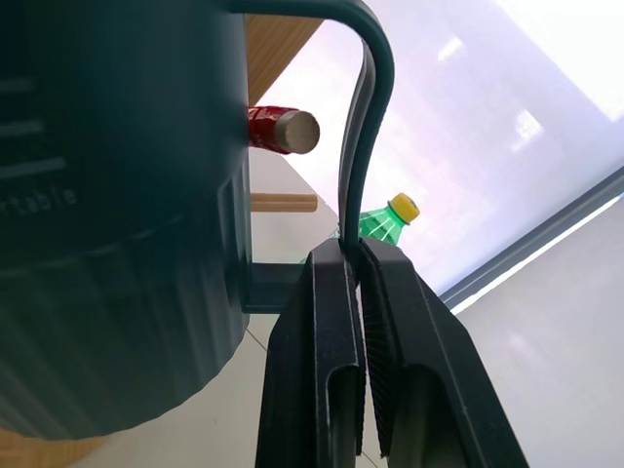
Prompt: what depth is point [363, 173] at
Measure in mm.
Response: 79

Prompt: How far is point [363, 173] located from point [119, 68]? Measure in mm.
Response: 47

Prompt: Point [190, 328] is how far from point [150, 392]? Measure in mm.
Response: 23

